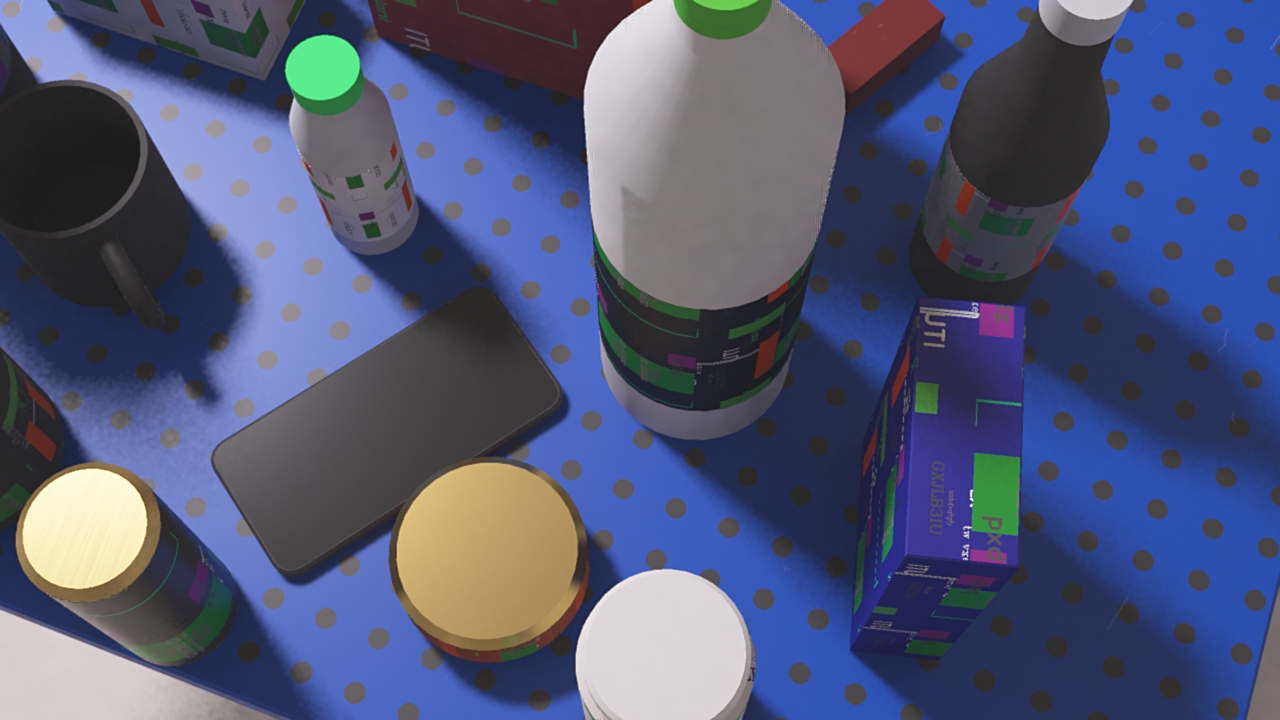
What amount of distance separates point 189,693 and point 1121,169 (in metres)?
0.907

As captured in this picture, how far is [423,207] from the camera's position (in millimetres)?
808

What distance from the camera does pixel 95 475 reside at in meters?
0.621

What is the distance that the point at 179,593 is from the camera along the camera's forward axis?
0.655 m

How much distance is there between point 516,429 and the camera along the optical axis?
0.759 m

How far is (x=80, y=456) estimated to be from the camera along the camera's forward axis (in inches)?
30.08

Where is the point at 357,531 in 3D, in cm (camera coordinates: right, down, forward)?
(-12.5, 7.6, 74.3)

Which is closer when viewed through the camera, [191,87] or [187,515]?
[187,515]

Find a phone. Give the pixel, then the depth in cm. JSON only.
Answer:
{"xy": [384, 429], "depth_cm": 75.9}

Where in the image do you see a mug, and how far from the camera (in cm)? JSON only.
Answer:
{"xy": [76, 182], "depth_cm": 80.9}

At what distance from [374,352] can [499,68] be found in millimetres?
160

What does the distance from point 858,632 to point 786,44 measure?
281 mm

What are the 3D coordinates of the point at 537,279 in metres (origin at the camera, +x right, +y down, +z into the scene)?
(-0.049, -0.038, 0.795)

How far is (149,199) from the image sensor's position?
2.438 ft

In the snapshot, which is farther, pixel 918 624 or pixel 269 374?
pixel 269 374

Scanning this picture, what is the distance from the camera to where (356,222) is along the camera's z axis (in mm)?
766

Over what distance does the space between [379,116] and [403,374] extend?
0.125m

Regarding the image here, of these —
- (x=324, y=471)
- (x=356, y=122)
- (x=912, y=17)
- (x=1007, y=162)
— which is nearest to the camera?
(x=1007, y=162)

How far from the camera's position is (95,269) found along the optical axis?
75.3 centimetres
